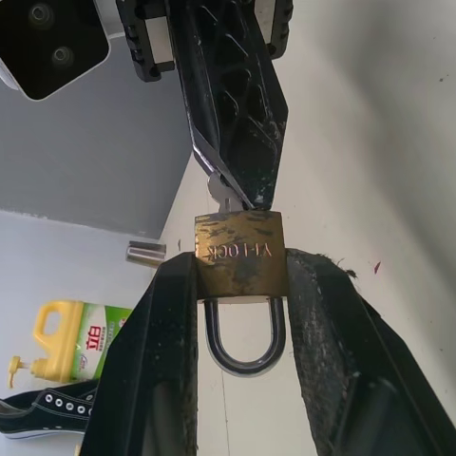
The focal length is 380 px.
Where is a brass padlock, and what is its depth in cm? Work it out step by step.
Pixel: (238, 251)
Edge pixels: (196, 256), (285, 252)
Span in the image = √((285 - 196)² + (256 - 252)²) = 89 px
Actual span ≈ 2.3 cm
Depth = focal length · actual span / span in the image = 380 · 2.3 / 89 = 9.8 cm
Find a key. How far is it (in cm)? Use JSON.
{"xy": [224, 197], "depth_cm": 11.3}
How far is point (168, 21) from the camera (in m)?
0.123
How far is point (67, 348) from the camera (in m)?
0.605
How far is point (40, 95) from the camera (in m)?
0.141
